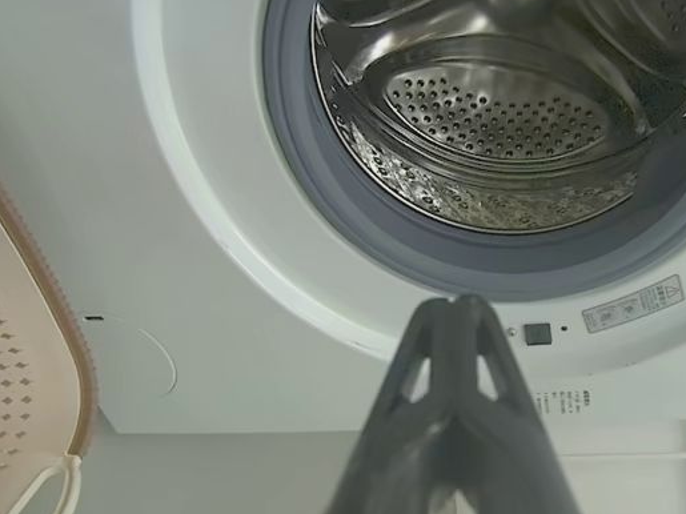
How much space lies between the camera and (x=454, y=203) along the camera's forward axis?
0.54m

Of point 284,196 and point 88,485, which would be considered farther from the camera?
point 88,485

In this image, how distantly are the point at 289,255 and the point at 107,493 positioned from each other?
1.295 ft

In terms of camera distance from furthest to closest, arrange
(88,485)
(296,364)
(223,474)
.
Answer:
1. (223,474)
2. (88,485)
3. (296,364)

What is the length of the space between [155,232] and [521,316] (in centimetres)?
30.4

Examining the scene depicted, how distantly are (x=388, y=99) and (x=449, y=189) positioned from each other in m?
0.36

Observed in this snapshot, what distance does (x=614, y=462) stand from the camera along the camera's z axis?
1860 mm

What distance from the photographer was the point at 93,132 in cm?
51.5

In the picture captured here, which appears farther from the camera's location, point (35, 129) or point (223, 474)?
point (223, 474)

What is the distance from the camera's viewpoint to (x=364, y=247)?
53.7 cm

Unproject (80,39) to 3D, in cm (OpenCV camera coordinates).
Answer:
(-17.2, -14.5, 47.4)

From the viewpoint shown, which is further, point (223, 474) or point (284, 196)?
point (223, 474)

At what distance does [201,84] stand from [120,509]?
1.704 ft

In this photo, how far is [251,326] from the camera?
0.59 metres

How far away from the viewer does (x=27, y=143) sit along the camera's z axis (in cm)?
53.6

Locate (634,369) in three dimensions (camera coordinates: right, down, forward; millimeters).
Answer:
(243, 95, 513)

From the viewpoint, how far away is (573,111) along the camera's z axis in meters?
0.82

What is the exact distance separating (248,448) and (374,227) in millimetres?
631

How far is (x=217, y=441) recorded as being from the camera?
0.97 meters

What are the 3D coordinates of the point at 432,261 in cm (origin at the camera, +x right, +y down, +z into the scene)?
(7.3, 0.4, 53.6)

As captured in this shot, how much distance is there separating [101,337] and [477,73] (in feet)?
1.74

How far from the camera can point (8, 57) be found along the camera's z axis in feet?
1.64

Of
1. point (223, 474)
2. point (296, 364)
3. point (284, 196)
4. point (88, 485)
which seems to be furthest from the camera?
point (223, 474)
